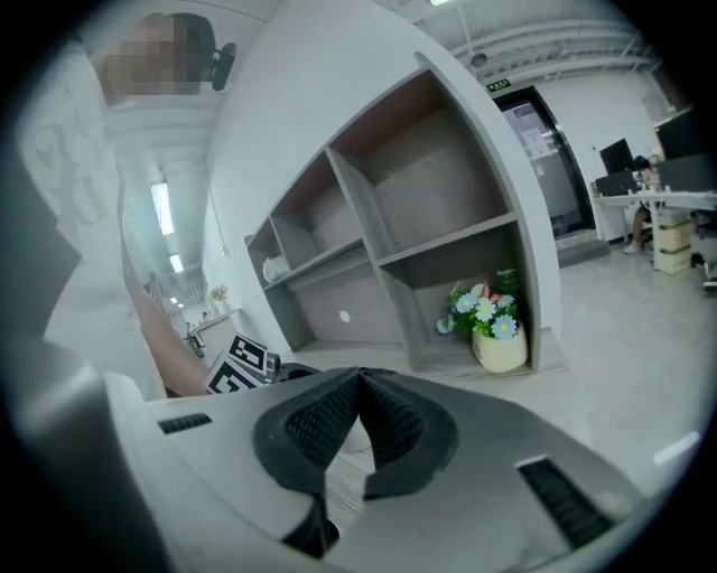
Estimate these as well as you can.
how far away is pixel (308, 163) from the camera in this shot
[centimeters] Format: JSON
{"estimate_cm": 35.1}

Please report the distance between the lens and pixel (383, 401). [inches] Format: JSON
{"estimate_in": 3.0}

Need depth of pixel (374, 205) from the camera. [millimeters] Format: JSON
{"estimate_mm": 391}

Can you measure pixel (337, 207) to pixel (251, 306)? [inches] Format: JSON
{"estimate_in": 55.2}

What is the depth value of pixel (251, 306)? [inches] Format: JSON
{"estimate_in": 56.2}

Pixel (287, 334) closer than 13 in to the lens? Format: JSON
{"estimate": false}

